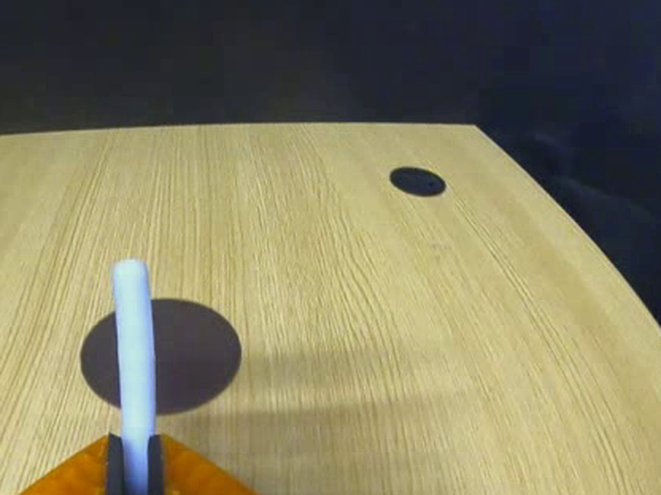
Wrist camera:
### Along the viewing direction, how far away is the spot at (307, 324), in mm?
approximately 280 millimetres

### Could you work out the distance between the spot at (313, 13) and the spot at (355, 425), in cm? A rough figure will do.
approximately 38 centimetres

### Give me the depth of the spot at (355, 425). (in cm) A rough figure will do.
approximately 23 centimetres

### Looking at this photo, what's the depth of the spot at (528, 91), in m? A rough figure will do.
approximately 0.50 metres

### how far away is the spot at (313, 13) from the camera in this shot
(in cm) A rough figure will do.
approximately 41 centimetres

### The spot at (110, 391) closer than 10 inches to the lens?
yep

